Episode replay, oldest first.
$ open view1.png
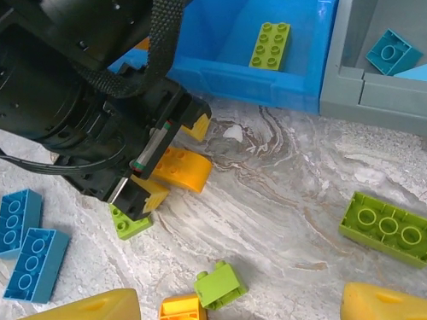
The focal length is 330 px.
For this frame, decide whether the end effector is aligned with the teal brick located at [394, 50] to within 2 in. No.
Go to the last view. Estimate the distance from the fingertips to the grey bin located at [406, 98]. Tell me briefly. 8.7 in from the fingertips.
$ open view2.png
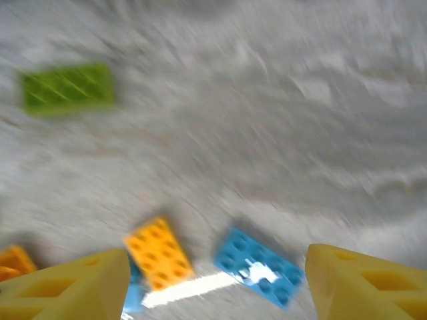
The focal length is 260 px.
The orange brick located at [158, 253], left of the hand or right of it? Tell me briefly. The orange brick located at [158, 253]? left.
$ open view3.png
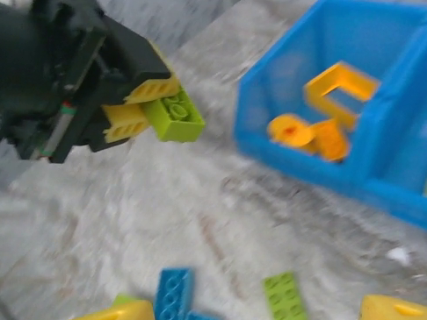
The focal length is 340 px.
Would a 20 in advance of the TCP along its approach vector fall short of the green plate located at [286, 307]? No.
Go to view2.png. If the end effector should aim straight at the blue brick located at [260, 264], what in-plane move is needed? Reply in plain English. Needs 1.3 in right and 3.1 in down to point at the blue brick located at [260, 264].
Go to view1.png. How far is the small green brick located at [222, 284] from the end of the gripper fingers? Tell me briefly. Roughly 6.1 in.
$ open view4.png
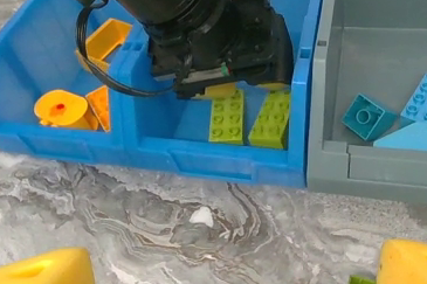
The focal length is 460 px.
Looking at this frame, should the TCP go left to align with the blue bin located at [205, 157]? Yes.
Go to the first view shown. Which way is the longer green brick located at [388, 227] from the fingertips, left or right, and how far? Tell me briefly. It comes to 4.5 in right.
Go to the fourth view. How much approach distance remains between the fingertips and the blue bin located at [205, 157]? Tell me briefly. Estimated 9.7 in.
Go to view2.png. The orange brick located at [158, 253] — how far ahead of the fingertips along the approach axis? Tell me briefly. It's 2.8 in.
